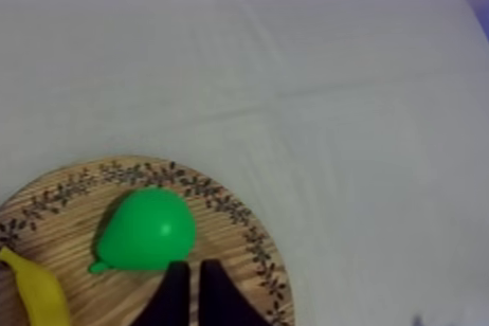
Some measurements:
Prompt: How broad is the pear at (147, 239), in centimetres? Tell me briefly.
Response: Maybe 7.8 centimeters.

Prompt: Estimate depth: the pear at (147, 239). Report lengths in centimetres. Tell me briefly.
Response: Estimated at 33.7 centimeters.

